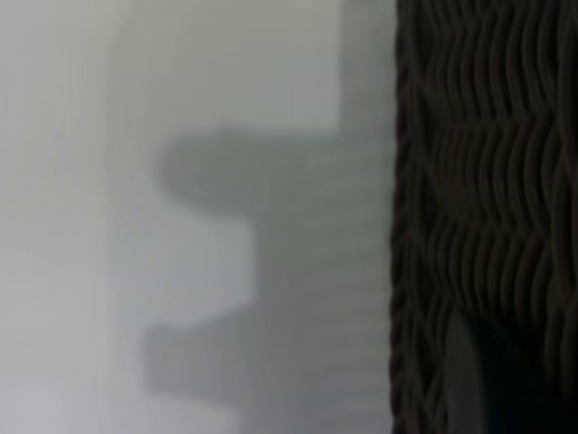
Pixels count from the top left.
[request] Is pixel [111, 366] nearer than 20 in to the camera or not? Write 1 for yes and 0 for no.
[reply] 1
[request] How far away does pixel [94, 367] sit from the point where this was shot?
[reply] About 8.7 in.
[request] How far off is pixel [91, 347] from whoever took this picture?
[reply] About 8.6 in.
[request] What is the distance between the camera and pixel [170, 278]?
[reply] About 8.7 in.
[request] How far off is pixel [256, 286] from whoever took this picture?
[reply] About 8.8 in.
[request] What's the z-distance of pixel [316, 265] from the camera?
[reply] About 8.8 in.
[request] Estimate the distance between the camera and pixel [11, 27].
[reply] About 8.4 in.
